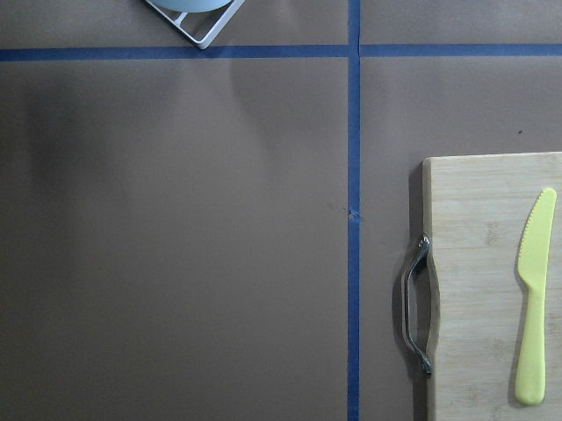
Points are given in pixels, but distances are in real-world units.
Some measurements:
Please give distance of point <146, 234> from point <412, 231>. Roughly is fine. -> 217 mm.
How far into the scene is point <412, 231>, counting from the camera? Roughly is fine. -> 334 mm.
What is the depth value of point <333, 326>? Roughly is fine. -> 337 mm.
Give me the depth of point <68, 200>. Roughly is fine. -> 330 mm.
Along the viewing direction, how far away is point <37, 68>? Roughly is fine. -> 326 mm.
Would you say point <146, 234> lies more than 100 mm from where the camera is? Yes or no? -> Yes.
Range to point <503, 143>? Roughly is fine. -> 332 mm.
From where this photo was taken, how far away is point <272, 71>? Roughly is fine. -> 328 mm.
